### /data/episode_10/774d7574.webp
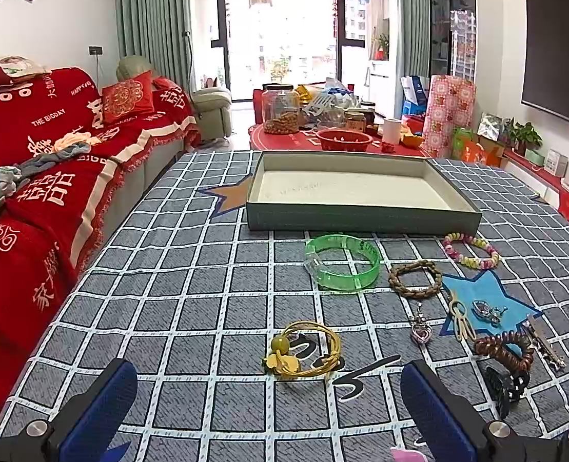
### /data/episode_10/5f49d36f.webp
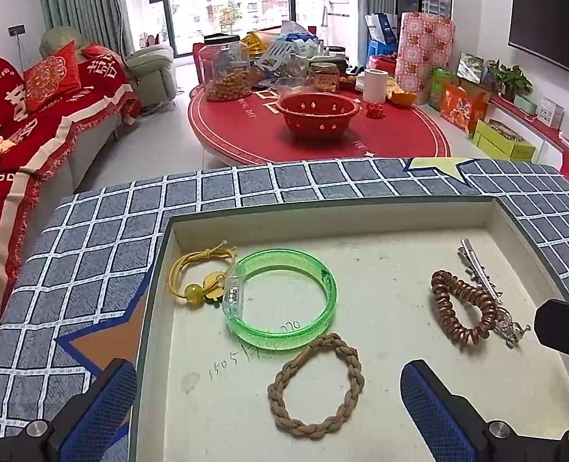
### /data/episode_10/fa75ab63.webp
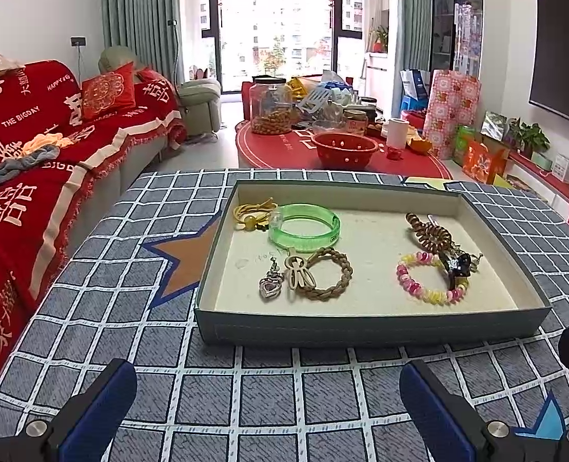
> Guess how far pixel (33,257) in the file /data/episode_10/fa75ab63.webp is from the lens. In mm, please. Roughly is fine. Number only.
671
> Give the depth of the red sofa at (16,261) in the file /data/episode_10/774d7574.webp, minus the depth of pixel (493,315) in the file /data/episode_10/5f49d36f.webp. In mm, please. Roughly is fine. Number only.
408
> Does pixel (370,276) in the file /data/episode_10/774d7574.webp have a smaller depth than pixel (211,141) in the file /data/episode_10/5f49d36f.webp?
yep
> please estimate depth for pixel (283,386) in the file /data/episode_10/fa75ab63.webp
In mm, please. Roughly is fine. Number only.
183
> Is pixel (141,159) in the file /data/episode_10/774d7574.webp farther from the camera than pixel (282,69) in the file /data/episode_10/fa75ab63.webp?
nope
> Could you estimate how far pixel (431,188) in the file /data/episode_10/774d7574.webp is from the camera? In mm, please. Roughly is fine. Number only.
495
